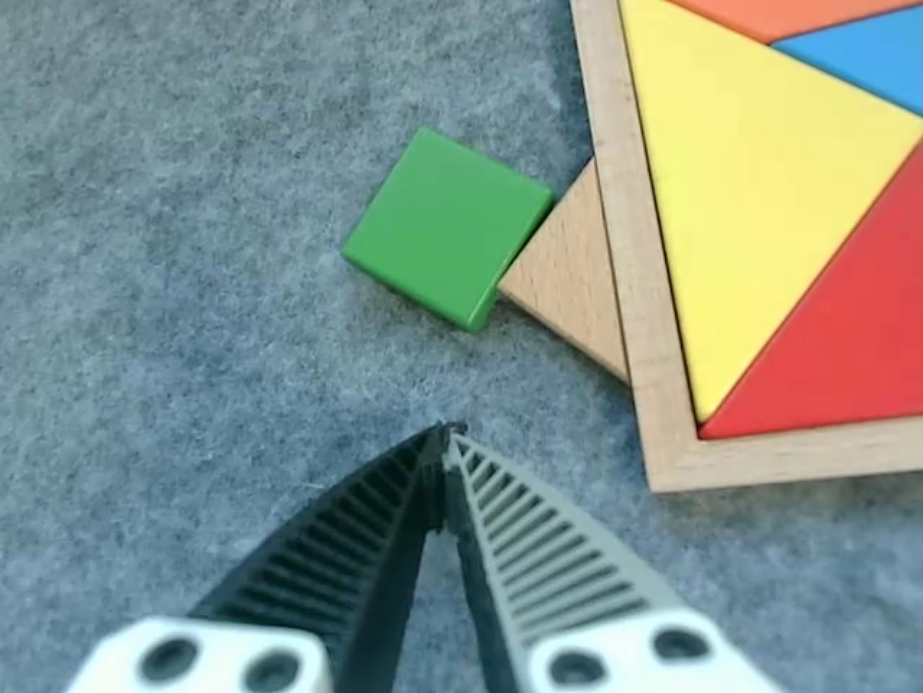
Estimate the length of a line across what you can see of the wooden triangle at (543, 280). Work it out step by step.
Physical span ≈ 2.4 cm
Endpoints: (498, 288), (612, 270)
Span in pixels = √((612 − 498)² + (288 − 270)²) = 115 px
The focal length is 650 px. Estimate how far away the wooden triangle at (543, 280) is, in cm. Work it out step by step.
Distance from the camera = focal length × physical span ÷ span in pixels = 650 × 2.4 ÷ 115 = 13.6 cm
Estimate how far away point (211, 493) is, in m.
0.161
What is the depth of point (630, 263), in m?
0.134
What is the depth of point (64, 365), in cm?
18.0
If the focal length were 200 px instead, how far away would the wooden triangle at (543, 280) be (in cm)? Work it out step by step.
Distance from the camera = focal length × physical span ÷ span in pixels = 200 × 2.4 ÷ 115 = 4.2 cm
